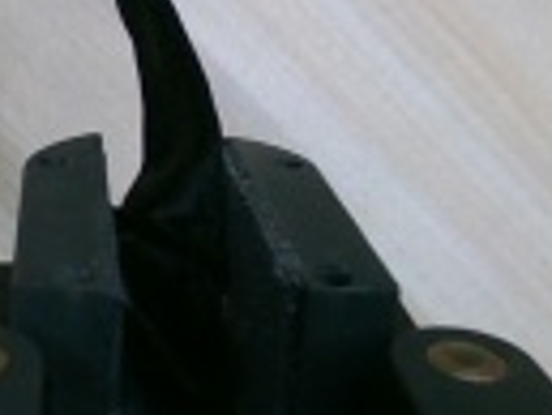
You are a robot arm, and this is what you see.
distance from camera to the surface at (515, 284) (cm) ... 20.5
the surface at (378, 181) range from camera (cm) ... 19.7
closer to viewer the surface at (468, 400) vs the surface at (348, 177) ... surface at (468, 400)
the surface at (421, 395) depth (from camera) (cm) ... 7.1
